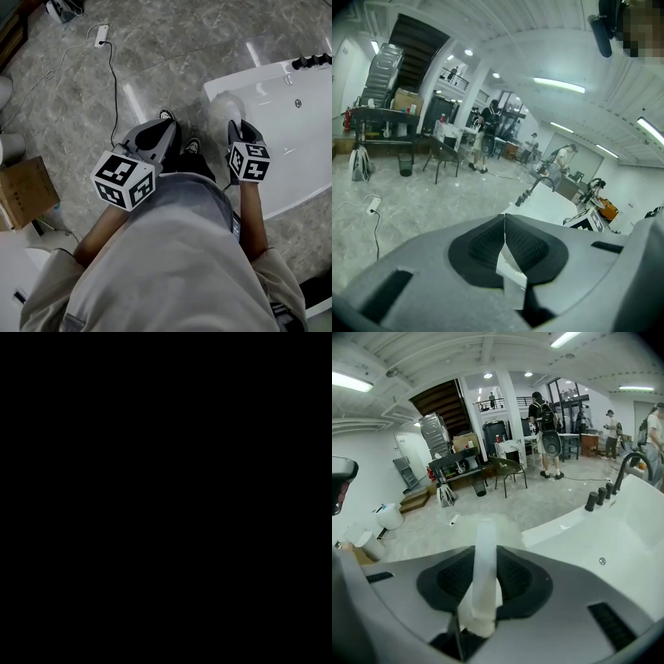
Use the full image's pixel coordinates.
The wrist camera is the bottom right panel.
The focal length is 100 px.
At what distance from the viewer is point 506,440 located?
8.302ft

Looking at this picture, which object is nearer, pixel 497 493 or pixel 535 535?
pixel 535 535

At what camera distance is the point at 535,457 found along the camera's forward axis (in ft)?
7.80

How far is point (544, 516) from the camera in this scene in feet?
3.73

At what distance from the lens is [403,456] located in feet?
7.86

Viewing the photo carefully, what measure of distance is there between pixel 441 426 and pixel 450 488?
1.60 metres

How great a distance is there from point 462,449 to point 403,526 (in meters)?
2.11

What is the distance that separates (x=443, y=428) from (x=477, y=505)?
7.124 feet

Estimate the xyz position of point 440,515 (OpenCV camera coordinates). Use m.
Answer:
(-1.008, 0.315, 1.518)

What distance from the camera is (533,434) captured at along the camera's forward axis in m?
2.39

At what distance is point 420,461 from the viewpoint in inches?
134.63

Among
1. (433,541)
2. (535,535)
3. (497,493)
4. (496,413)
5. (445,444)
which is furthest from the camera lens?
(496,413)

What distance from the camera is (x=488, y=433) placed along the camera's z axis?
2215mm

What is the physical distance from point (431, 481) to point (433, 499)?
2.418 feet

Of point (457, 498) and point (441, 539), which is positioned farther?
point (457, 498)

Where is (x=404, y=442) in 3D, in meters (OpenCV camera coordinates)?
(-3.516, -2.177, 2.469)

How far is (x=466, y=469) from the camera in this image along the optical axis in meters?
2.41
